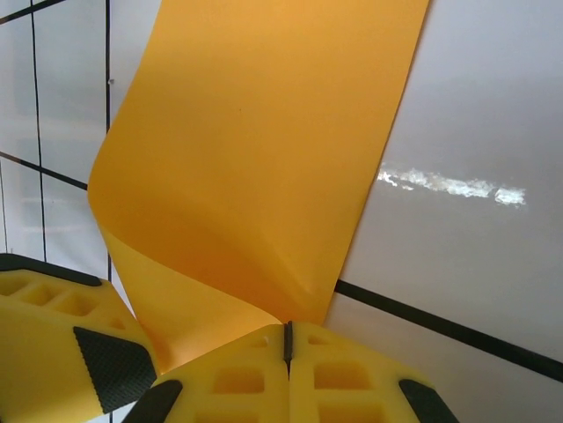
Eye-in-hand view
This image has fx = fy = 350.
does the spot at pixel (146, 241) exceed 300mm in distance from the camera Answer: nope
Which is at a greater distance from the camera, the spot at pixel (159, 122) or the spot at pixel (411, 217)? Answer: the spot at pixel (159, 122)
Calculate the distance from the spot at pixel (159, 122) to the spot at pixel (325, 365). Answer: approximately 109mm
what depth is the spot at pixel (455, 305) at Answer: approximately 79mm
Say the depth of the spot at pixel (81, 34). Answer: approximately 178mm
distance from the spot at pixel (266, 265) to the spot at pixel (81, 34)? Answer: approximately 162mm
